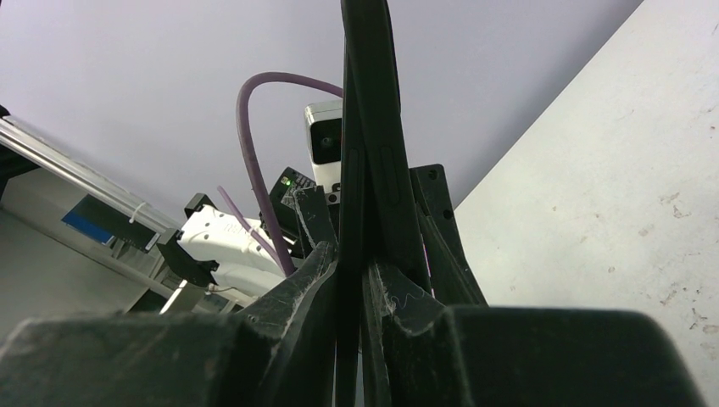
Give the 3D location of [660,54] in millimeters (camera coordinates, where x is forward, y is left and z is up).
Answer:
(478, -400, 195)

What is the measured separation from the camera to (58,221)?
9.784 ft

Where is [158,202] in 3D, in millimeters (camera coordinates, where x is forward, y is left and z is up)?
(804, 435, 1)

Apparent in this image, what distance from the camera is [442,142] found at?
730 millimetres

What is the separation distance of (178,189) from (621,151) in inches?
30.97

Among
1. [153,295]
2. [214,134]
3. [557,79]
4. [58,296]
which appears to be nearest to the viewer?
[557,79]

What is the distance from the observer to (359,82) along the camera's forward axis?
10.6 centimetres

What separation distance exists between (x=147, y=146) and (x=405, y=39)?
1.822 feet

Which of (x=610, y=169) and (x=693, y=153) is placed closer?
(x=693, y=153)

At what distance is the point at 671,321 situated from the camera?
291mm

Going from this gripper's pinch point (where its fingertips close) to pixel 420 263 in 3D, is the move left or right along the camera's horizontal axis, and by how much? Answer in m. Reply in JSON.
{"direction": "right", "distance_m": 0.025}

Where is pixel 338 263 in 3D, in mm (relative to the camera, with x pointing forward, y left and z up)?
(120, 6, -20)

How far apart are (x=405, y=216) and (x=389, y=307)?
0.043 metres

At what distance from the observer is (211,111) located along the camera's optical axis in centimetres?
71.6

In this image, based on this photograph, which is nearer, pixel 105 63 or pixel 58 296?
pixel 105 63

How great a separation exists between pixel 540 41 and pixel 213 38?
58.5cm

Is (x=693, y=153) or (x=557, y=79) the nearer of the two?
(x=693, y=153)

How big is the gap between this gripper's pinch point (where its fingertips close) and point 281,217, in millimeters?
204

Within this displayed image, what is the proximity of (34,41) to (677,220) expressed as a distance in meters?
1.004

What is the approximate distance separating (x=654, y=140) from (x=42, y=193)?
395.4 cm

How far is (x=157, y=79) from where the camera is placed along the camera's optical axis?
0.693 meters

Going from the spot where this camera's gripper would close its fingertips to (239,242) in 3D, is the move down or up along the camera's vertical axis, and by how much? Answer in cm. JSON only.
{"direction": "down", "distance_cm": 3.1}

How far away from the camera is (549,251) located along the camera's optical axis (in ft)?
1.486

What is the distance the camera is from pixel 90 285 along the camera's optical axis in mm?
2882

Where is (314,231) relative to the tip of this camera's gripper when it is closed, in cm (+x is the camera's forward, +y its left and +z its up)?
(9.6, 2.5, -0.1)

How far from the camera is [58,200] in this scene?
3.047m

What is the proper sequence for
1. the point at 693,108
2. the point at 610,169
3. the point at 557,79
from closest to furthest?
the point at 693,108
the point at 610,169
the point at 557,79
